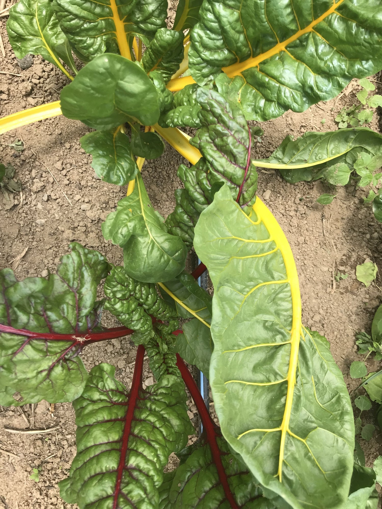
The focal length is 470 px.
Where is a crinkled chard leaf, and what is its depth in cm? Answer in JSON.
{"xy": [215, 163], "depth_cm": 42.6}
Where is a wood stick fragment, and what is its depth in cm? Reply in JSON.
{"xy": [32, 430], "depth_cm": 57.7}
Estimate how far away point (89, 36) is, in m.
0.484
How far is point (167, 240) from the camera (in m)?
0.450
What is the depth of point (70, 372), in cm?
46.9
